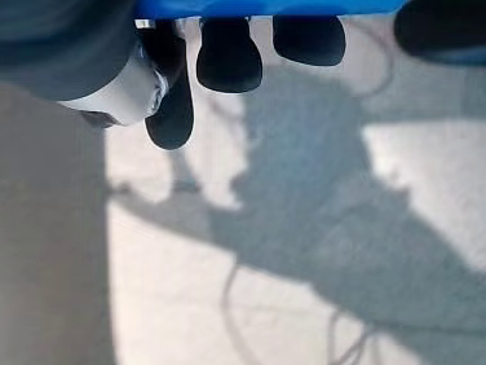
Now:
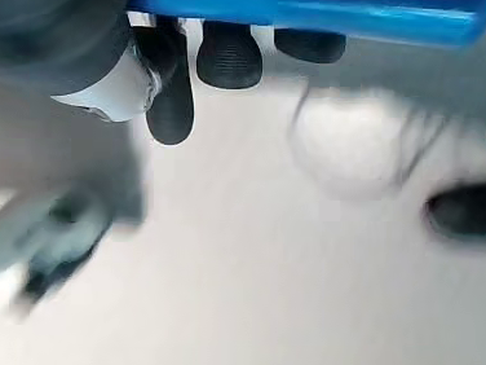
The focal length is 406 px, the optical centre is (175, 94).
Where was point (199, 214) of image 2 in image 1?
out of view
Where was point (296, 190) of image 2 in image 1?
out of view
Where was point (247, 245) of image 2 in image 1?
out of view
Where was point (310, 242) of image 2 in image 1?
out of view
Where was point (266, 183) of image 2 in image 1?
out of view
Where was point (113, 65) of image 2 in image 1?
on the gripper
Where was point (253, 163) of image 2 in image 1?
out of view
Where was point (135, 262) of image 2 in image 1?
out of view
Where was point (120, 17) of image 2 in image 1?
on the gripper
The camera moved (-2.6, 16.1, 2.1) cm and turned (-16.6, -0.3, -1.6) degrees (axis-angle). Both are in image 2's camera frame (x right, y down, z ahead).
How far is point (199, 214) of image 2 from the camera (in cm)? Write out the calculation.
Match in image 1: out of view, so can't triangulate
Depth ≈ 55.0 cm
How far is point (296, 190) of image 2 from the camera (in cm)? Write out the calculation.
Match in image 1: out of view, so can't triangulate
Depth ≈ 50.5 cm
